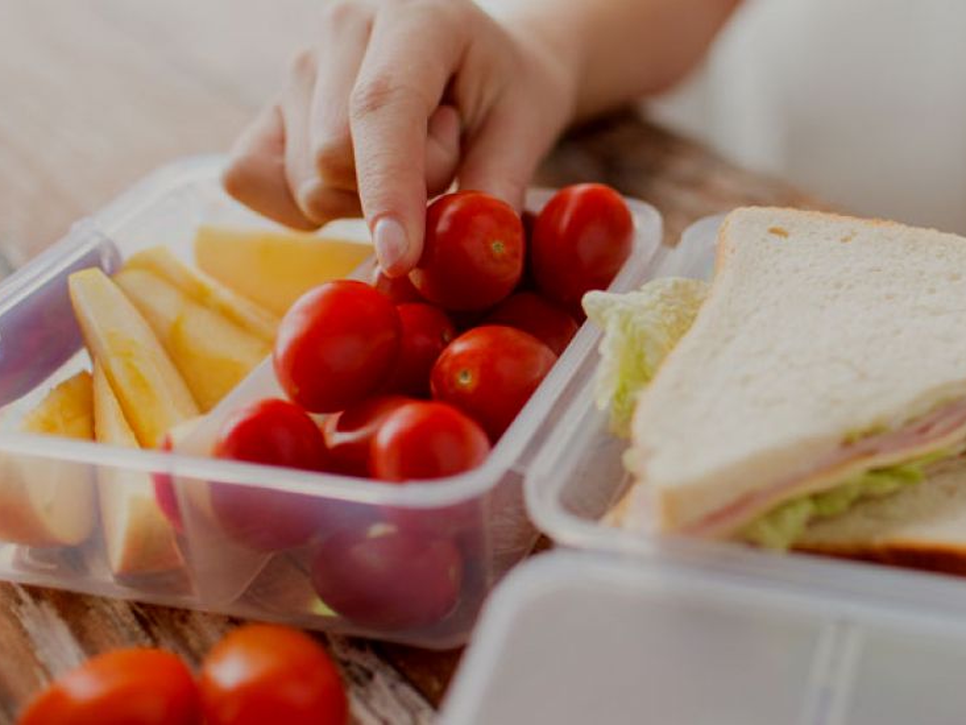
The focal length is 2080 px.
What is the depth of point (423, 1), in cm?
53.8
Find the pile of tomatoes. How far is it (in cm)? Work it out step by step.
Location: (415, 393)
Edge pixels: (293, 549), (580, 185)
Size in the image = √((580 - 293)² + (549 - 185)²) = 464 px
True size ≈ 10.1 cm
Depth = focal length · true size / size in the image = 2080 · 10.1 / 464 = 45.3 cm
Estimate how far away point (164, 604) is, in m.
0.44
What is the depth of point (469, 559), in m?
0.43
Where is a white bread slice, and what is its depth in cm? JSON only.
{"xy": [873, 346], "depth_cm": 43.5}
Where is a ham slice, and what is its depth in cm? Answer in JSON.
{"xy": [912, 444], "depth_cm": 42.1}
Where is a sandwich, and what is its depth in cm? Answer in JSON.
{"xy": [904, 402], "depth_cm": 41.7}
